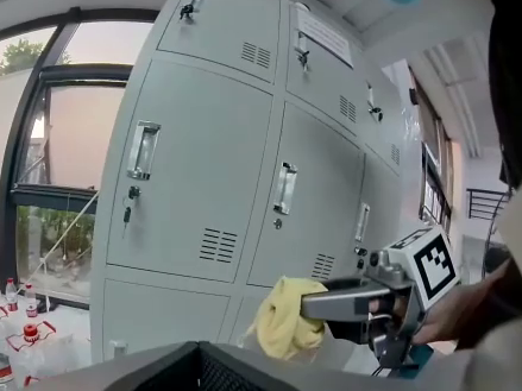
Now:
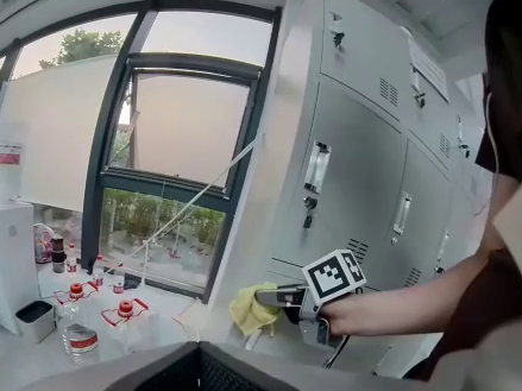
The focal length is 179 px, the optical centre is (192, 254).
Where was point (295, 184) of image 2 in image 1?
[116, 175]
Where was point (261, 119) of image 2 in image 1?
hidden
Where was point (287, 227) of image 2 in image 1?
[114, 226]
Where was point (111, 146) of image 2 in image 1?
[21, 163]
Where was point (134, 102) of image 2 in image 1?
[48, 116]
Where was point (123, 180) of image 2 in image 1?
[31, 196]
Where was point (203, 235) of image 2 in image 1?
hidden
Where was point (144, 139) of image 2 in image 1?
[57, 152]
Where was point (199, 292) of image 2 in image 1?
hidden
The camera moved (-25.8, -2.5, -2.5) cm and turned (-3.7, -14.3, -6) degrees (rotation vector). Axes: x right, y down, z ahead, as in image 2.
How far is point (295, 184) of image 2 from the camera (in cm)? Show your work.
In image 1: (116, 175)
Lens distortion: too large to triangulate
Depth ≈ 33.0 cm
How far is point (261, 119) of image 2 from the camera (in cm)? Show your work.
In image 1: hidden, so can't triangulate
Depth ≈ 83.4 cm
